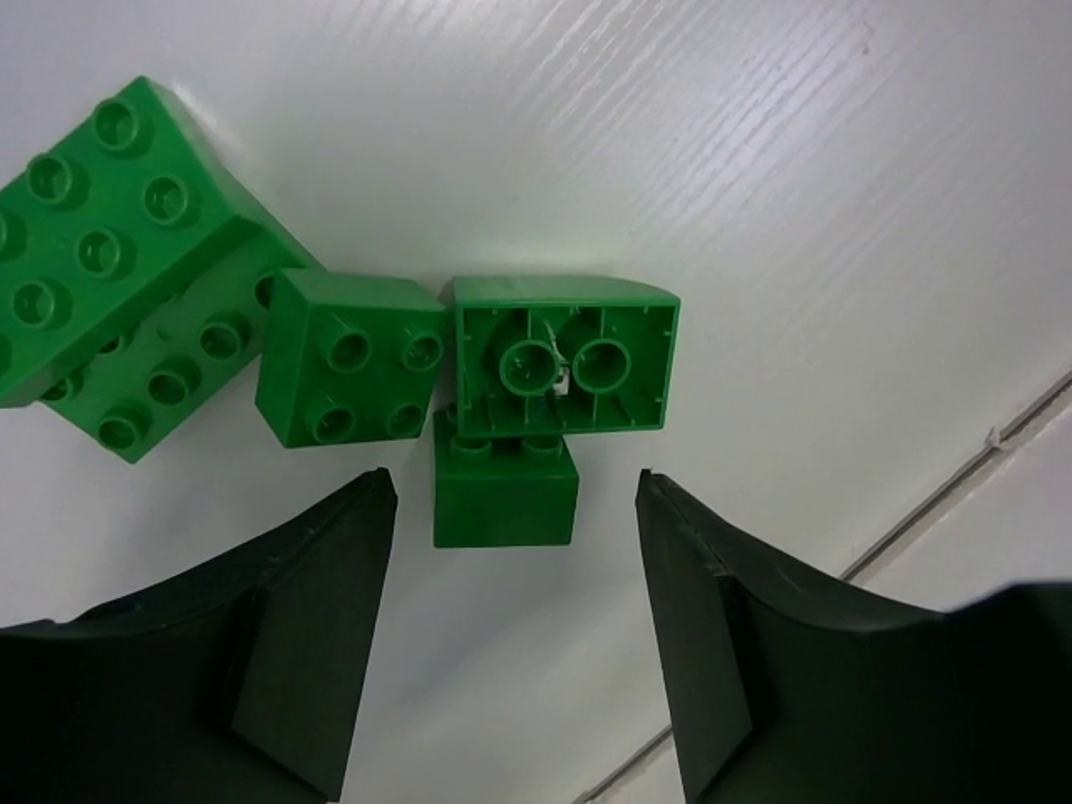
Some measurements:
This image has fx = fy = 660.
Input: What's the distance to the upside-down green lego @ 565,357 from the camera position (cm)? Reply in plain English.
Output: The distance between the lens and the upside-down green lego @ 565,357 is 14.1 centimeters.
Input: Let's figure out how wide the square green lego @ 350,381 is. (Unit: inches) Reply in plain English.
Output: The span of the square green lego @ 350,381 from edge to edge is 1.4 inches.
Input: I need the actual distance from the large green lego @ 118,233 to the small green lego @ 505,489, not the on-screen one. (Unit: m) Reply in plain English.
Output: The distance separating the large green lego @ 118,233 and the small green lego @ 505,489 is roughly 0.087 meters.
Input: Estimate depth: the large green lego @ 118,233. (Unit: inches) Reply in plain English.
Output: Measured from the camera, the large green lego @ 118,233 is 4.5 inches away.
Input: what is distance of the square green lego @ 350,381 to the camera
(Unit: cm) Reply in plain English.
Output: Seen from the camera, the square green lego @ 350,381 lies at a depth of 12.8 centimeters.
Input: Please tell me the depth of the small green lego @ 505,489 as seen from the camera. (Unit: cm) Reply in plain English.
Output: The depth of the small green lego @ 505,489 is 14.0 centimeters.
